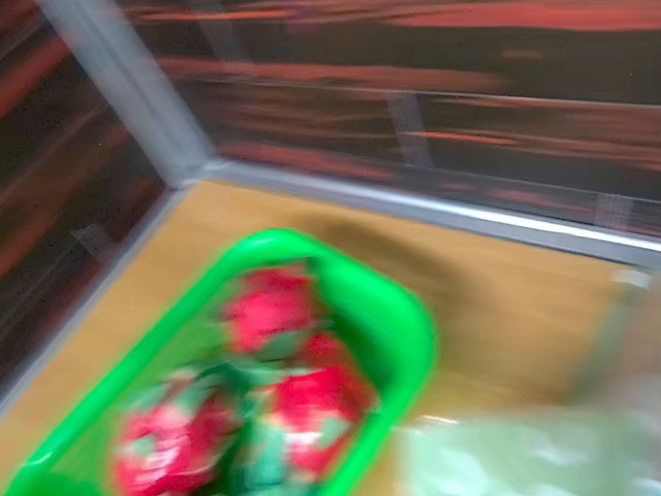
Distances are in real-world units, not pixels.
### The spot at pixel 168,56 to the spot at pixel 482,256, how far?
Around 50.1 centimetres

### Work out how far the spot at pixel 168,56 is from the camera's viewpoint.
Around 66.9 centimetres

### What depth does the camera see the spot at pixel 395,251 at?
Around 56.5 centimetres

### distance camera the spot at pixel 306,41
Around 51.3 centimetres

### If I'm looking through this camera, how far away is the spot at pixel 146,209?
Around 82.3 centimetres

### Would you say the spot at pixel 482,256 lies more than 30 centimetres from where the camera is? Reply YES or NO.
YES

